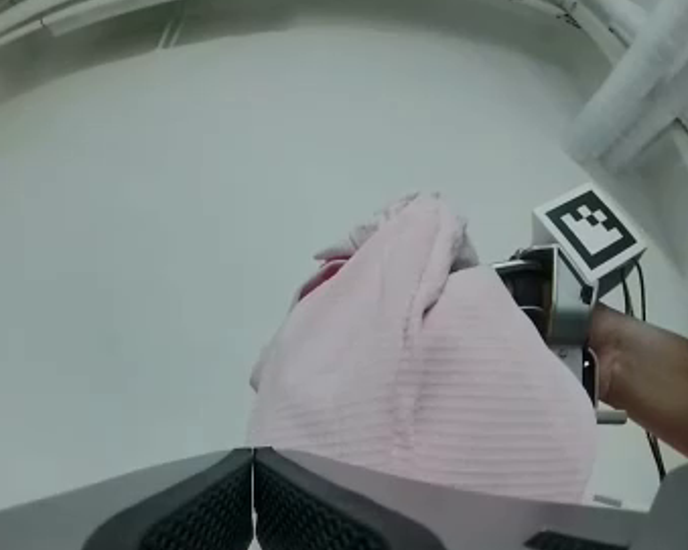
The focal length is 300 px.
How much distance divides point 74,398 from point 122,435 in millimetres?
182

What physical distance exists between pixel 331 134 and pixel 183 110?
0.530 meters

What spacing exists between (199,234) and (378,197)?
0.494 metres

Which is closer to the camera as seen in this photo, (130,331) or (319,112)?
(130,331)

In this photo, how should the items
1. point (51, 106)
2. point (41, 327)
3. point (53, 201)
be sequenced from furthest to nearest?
point (51, 106) → point (53, 201) → point (41, 327)

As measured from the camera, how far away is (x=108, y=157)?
2.677 ft

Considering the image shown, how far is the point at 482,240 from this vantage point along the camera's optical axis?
0.850 metres

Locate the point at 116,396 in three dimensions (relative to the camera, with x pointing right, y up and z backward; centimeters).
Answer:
(-54.4, -30.5, -57.8)

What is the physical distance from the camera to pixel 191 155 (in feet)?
2.766

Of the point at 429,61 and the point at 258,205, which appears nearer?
the point at 258,205

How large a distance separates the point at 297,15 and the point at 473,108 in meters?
0.874

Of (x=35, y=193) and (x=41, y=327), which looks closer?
(x=41, y=327)

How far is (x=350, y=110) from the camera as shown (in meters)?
0.964

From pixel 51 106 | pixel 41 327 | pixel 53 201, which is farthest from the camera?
pixel 51 106

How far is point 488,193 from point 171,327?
95.5cm

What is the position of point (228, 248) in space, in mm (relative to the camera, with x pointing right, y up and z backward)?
(-293, 72, -748)

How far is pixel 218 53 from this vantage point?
1040 millimetres

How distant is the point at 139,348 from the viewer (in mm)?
629

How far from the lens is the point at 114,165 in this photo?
807 millimetres

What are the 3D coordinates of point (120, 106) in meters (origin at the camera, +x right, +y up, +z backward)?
(-0.815, 0.690, -0.904)

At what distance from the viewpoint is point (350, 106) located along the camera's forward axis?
971 millimetres

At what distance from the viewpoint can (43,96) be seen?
921 mm

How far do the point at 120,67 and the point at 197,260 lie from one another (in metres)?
1.116
